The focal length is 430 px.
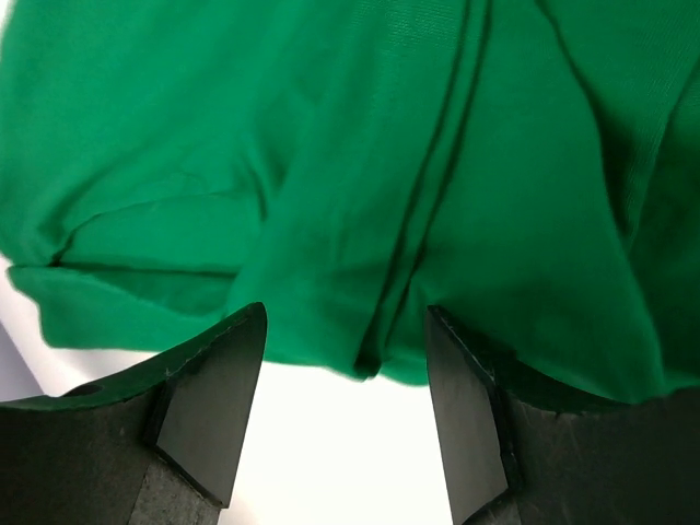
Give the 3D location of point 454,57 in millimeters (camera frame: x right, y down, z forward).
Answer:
(27, -58, 122)

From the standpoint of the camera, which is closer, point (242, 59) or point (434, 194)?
point (434, 194)

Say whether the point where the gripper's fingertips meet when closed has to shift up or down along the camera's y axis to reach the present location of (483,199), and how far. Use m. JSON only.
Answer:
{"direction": "up", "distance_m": 0.038}

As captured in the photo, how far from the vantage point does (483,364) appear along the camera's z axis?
9.0 centimetres

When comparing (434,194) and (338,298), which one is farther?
(338,298)

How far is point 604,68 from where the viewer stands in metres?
0.106

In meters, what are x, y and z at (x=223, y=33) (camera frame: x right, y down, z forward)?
(-0.052, -0.087, 0.163)

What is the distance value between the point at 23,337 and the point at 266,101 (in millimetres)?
589

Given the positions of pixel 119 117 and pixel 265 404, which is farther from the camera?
pixel 265 404

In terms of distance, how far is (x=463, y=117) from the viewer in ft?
0.430

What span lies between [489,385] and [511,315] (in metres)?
0.072

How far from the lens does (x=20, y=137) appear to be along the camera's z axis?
291mm

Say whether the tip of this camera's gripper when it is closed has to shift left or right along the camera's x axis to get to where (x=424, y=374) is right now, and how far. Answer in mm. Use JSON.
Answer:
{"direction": "right", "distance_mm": 33}

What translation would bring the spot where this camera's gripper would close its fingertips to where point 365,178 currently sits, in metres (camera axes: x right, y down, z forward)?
(0.008, -0.047, 0.003)

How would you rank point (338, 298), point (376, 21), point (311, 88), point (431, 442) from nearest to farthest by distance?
point (376, 21) → point (311, 88) → point (338, 298) → point (431, 442)

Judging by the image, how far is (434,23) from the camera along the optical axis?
0.395 feet

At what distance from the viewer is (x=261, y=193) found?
0.192 meters

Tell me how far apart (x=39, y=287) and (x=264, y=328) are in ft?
1.183

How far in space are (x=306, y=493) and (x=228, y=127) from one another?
0.252 m

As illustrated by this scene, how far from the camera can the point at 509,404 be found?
0.067 meters

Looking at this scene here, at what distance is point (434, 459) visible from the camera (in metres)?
0.207

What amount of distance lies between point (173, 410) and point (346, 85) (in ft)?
0.365

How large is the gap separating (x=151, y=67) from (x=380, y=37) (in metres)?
0.123

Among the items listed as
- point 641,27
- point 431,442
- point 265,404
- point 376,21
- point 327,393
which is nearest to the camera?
point 641,27

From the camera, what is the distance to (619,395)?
13.1 cm

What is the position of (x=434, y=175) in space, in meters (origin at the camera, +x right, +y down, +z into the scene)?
(0.025, -0.028, 0.142)

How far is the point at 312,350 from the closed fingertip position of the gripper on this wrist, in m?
0.050
